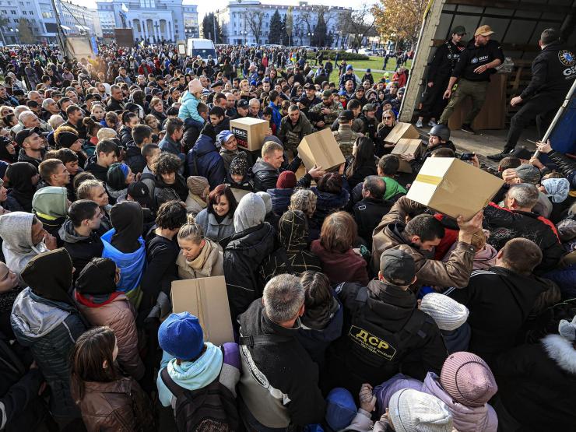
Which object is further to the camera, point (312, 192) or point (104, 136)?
point (104, 136)

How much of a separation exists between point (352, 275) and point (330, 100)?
641 centimetres

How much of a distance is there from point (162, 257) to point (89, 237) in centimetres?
70

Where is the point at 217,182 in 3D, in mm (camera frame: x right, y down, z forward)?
(-1022, -486, 4266)

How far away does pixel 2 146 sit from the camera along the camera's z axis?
15.0 feet

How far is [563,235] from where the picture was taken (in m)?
3.05

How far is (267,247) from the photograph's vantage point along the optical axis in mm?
2529

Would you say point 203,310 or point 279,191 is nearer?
point 203,310

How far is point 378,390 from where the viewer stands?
2.00 meters

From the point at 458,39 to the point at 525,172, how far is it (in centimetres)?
478

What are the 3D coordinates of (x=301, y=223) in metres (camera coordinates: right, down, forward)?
(0.11, 0.06, 2.43)

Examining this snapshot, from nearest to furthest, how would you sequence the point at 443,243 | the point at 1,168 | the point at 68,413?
the point at 68,413 < the point at 443,243 < the point at 1,168

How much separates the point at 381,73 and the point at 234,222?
28.4 meters

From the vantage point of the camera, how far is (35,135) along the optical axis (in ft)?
13.5

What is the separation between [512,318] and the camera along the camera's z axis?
7.64 feet

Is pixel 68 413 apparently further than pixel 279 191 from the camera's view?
No

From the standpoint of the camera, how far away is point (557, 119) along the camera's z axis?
5.16 metres

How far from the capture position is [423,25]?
6871 mm

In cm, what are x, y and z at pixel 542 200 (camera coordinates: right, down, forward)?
(290, -18, 335)

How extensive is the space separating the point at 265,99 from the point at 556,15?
825 centimetres

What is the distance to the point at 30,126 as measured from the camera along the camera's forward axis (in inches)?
205

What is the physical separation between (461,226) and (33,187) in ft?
14.8

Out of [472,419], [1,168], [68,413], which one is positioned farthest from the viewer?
[1,168]
